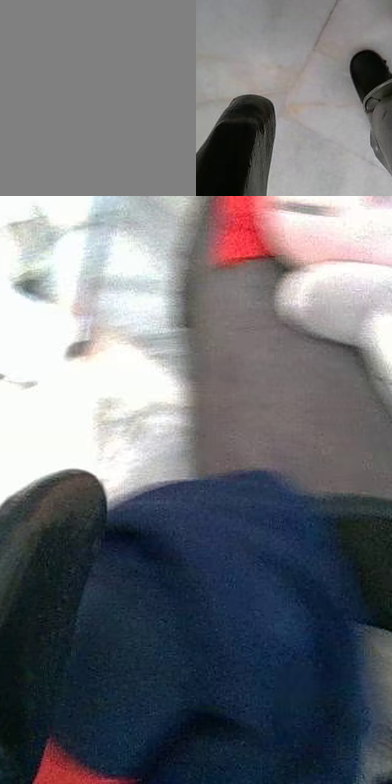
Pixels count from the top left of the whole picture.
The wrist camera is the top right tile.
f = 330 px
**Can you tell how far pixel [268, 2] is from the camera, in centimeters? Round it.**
about 63 cm

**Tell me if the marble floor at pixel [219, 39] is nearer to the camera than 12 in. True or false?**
false

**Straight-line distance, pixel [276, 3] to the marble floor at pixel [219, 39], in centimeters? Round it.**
about 14 cm

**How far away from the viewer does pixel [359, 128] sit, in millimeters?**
about 655 mm

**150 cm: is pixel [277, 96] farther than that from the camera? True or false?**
false

